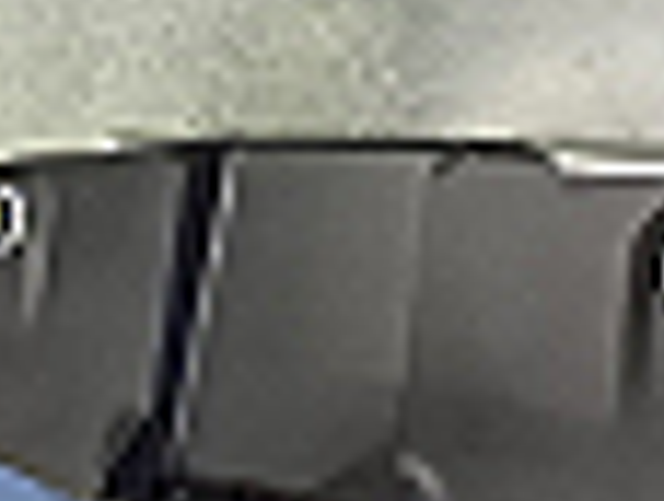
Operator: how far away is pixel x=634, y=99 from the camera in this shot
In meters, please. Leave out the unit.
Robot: 0.859
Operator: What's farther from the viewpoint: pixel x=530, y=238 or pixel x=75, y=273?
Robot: pixel x=75, y=273
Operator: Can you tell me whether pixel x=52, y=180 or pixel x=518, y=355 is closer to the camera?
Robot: pixel x=518, y=355
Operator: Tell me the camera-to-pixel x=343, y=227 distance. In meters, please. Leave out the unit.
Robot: 0.733
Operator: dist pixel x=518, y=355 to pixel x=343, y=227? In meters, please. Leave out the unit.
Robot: 0.170
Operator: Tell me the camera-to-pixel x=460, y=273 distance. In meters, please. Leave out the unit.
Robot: 0.638
